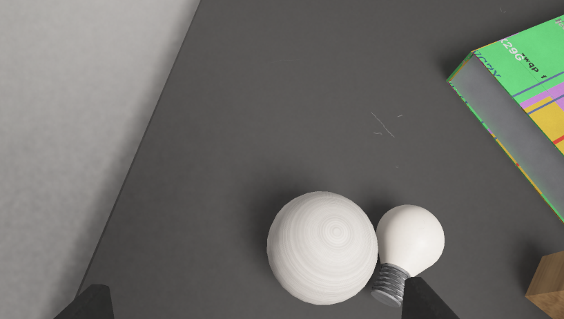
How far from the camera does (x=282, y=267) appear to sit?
0.573 feet

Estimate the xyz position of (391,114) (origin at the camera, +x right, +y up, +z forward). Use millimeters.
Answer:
(81, 33, 274)

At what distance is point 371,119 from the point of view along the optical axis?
0.886 ft

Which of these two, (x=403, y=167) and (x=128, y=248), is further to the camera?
(x=403, y=167)

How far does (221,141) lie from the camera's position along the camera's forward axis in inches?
9.59

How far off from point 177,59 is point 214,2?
0.064 metres

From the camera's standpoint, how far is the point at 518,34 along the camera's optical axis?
28.2 centimetres

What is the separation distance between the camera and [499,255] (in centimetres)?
23.8

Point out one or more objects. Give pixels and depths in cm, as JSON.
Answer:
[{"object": "bulb", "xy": [404, 249], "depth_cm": 19.7}, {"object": "ball", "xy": [322, 248], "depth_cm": 16.6}]

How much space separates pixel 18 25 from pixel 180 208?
4.65 inches

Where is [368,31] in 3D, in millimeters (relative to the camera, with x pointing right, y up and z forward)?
(72, 106, 309)

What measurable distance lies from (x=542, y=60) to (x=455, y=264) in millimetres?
168

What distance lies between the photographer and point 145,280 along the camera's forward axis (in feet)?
0.657

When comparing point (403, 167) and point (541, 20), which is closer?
point (403, 167)

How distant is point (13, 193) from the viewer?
0.167 metres

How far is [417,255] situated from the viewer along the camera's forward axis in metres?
0.196

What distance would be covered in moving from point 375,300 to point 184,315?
10.6 centimetres

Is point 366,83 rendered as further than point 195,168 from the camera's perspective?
Yes
